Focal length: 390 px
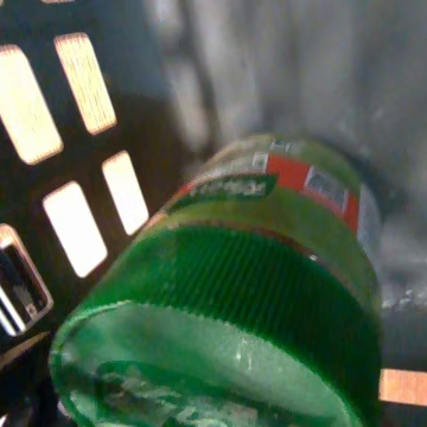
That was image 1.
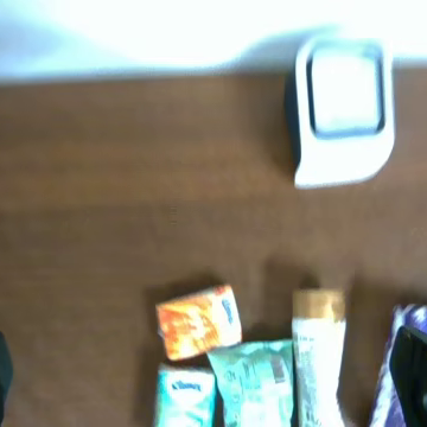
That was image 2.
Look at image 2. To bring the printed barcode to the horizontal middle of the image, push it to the left.
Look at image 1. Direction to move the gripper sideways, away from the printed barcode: left.
